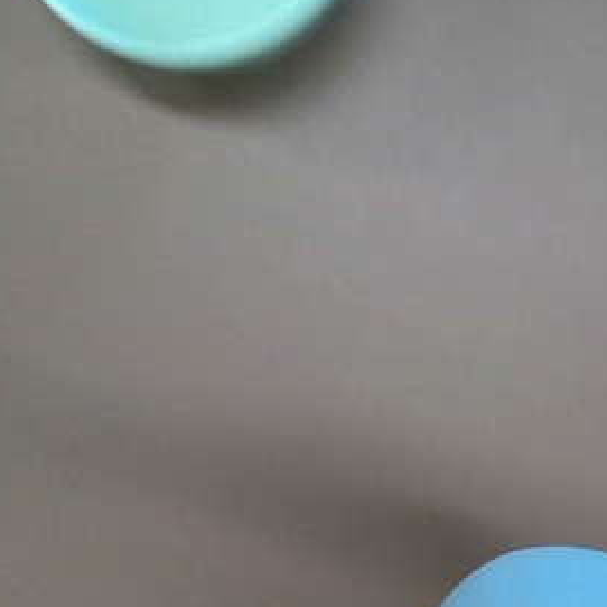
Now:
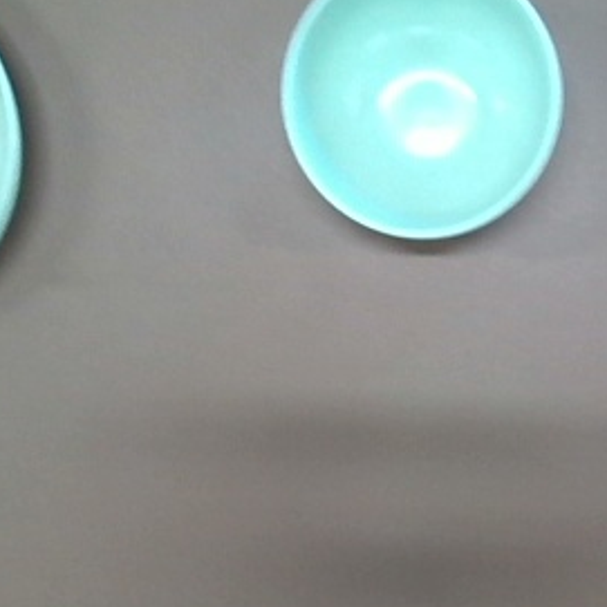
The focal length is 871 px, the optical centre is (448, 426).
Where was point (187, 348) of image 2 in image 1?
out of view
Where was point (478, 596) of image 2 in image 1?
[107, 568]
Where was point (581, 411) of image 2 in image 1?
[307, 367]
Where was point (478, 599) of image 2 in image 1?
[106, 571]
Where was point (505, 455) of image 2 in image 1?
[193, 394]
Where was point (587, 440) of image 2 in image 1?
[305, 408]
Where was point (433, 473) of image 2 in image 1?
[93, 388]
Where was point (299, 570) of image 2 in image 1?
out of view
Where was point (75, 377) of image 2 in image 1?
out of view
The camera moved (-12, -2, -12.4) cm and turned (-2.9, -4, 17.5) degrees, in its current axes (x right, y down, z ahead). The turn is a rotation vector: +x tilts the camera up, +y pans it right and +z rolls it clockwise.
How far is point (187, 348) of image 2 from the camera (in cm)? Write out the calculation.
Match in image 1: out of view, so can't triangulate
Depth by eye ≈ 49.6 cm
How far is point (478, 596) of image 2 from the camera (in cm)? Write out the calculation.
Match in image 1: (107, 568)
Lens distortion: small
Without the rotation = (107, 568) rotated by (2.9, 4, -17.5) degrees = (227, 605)
Parallax in x = 227 - 478 = -251 px
Pixels from centre = 227 - 448 = -221 px
Depth = (focal length · move right - pixels from centre · move ahead) / parallax = (871 · (-12) - (-221) · (-12.4)) / (-251) = (-10452 - 2740.4) / (-251) = -13192.4 / (-251) = 52.6 cm
